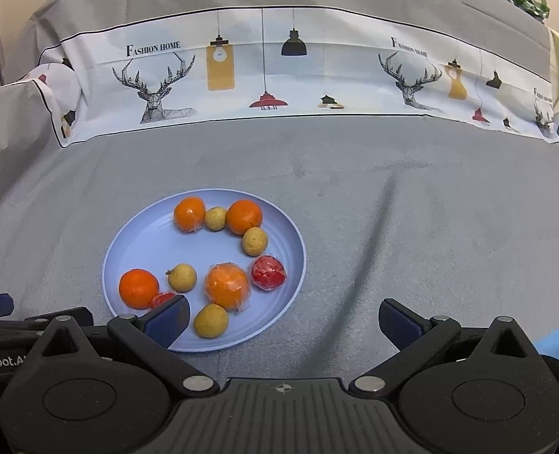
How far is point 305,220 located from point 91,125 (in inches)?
21.81

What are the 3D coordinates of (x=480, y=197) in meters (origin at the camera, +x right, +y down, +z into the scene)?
(0.319, -0.048, 0.383)

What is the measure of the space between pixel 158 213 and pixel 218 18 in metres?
0.49

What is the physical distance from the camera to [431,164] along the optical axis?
17.41 inches

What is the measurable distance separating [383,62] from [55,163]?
2.468 feet

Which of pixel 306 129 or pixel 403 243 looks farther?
pixel 306 129

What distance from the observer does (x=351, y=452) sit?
0.04 m

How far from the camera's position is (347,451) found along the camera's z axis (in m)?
0.04

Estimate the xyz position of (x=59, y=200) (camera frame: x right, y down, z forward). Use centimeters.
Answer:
(-33.9, -4.1, 35.5)

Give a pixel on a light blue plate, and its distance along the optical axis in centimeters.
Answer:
(132, 242), 29.2 centimeters

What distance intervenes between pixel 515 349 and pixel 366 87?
0.70 meters

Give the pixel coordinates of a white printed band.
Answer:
(288,67)

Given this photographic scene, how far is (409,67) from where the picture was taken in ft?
1.96

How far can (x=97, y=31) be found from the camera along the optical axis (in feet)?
1.51

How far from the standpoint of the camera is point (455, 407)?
4.3 cm

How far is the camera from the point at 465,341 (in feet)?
0.24

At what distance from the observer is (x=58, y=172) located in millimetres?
408

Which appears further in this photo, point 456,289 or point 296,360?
point 456,289

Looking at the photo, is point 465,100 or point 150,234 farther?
point 465,100
